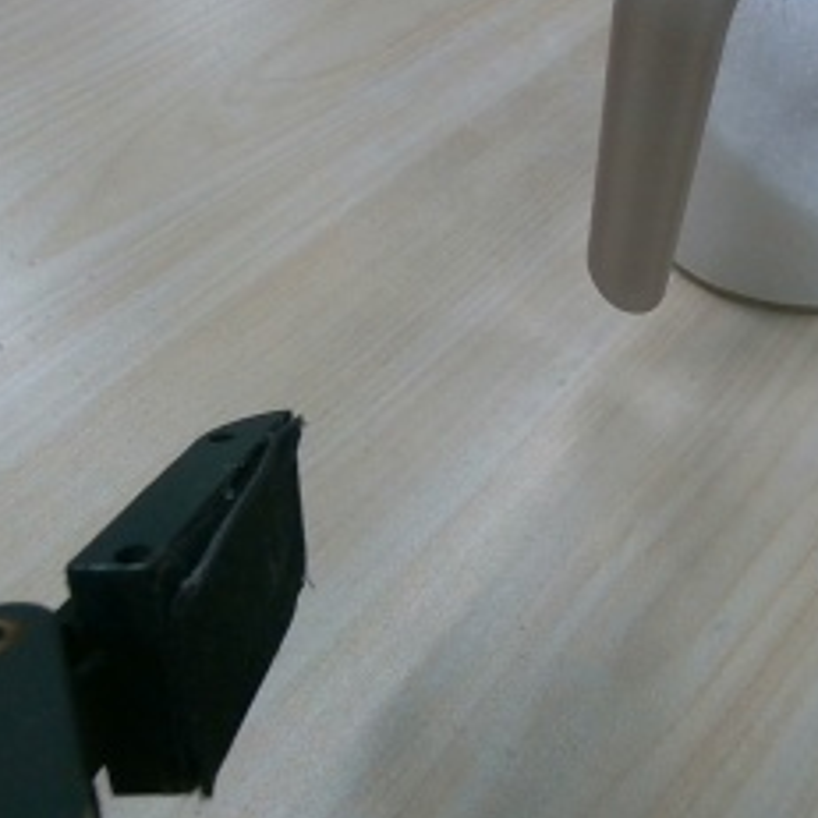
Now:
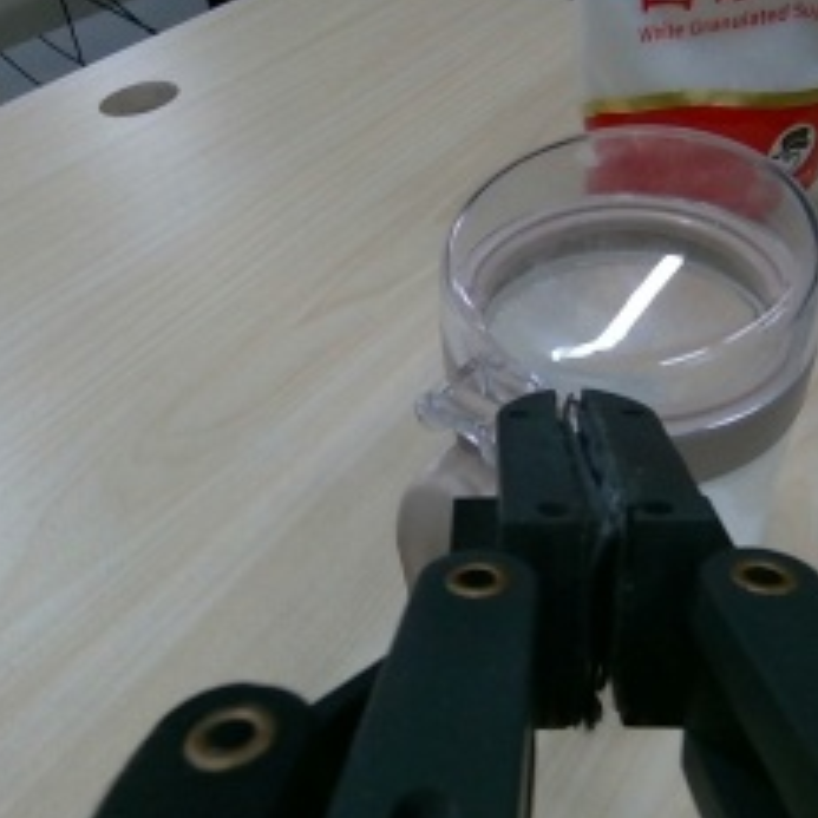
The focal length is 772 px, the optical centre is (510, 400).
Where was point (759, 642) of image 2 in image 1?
on the gripper
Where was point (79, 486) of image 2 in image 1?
[163, 120]
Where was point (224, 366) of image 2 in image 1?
[325, 22]
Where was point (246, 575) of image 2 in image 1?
[354, 209]
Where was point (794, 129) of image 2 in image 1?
out of view
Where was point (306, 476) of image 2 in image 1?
[422, 124]
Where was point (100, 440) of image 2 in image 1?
[186, 81]
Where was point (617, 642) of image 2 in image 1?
on the gripper
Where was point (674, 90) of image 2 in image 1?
out of view
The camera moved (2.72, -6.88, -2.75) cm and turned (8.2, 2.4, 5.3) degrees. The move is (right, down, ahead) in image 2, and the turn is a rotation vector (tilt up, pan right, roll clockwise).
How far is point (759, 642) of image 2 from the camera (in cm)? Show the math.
Same point in image 1: it moves with the camera, so can't triangulate
Estimated depth ≈ 6.3 cm
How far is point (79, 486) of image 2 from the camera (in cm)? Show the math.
Same point in image 1: (163, 120)
Lens distortion: small
Without the rotation = (163, 120) rotated by (-8.2, -2.4, -5.3) degrees = (118, 269)
Parallax in y = 269 − 486 = -217 px
Pixels from centre = 269 − 400 = -131 px
Depth = (focal length × move down − pixels from centre × move ahead) / parallax = (772 × (-6.88) − (-131) × (-2.75)) / (-217) = (-5311.36 − 360.25) / (-217) = -5671.61 / (-217) = 26.1 cm
